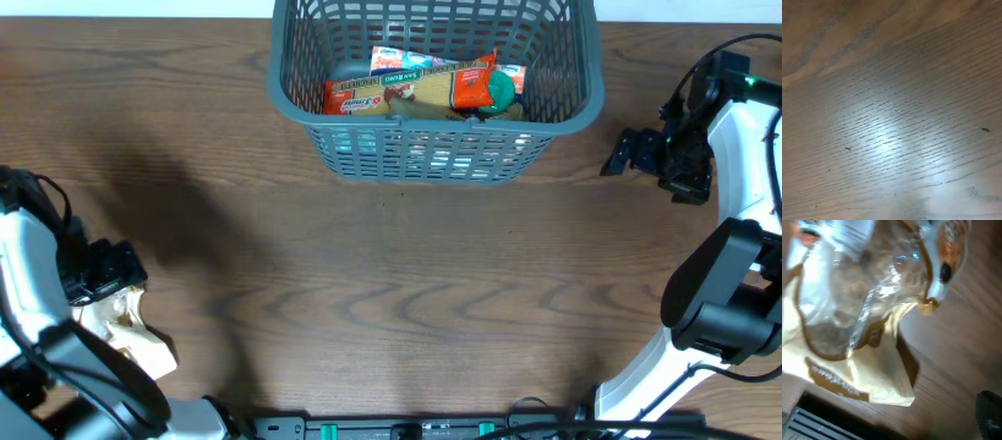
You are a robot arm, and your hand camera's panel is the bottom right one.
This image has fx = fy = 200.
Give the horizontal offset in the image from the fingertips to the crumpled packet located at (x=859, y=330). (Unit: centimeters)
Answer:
left: 1.3
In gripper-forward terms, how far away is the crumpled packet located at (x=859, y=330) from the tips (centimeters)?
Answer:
5.7
